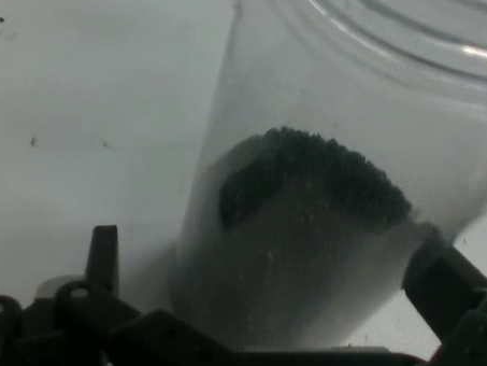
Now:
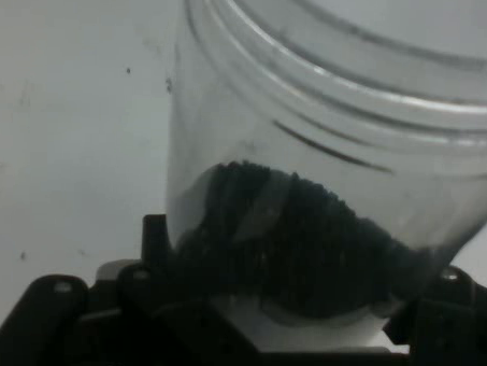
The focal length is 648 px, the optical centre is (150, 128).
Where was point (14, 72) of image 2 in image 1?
out of view
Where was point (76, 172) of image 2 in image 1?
[103, 53]
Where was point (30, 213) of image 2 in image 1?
[45, 95]
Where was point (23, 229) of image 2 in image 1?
[35, 112]
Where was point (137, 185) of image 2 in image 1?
[176, 76]
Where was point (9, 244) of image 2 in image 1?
[17, 128]
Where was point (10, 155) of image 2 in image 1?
[23, 25]
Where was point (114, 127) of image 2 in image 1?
[151, 6]
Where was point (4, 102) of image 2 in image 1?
out of view
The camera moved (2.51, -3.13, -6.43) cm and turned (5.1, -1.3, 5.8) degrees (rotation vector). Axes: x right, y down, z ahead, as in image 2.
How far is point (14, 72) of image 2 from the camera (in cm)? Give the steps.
In image 1: out of view, so can't triangulate
Estimated depth ≈ 42.1 cm
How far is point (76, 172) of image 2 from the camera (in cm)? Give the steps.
In image 1: (103, 53)
Lens distortion: small
With the camera's turn undone = (103, 53) rotated by (-5.1, 1.3, -5.8) degrees = (114, 115)
Shift in y = 115 − 172 = -57 px
Pixels from centre = 115 − 128 = -13 px
Depth = (focal length × move down − pixels from centre × move ahead) / shift = (648 × (-3.13) − (-13) × (-6.43)) / (-57) = (-2028.24 − 83.59) / (-57) = -2111.83 / (-57) = 37.0 cm
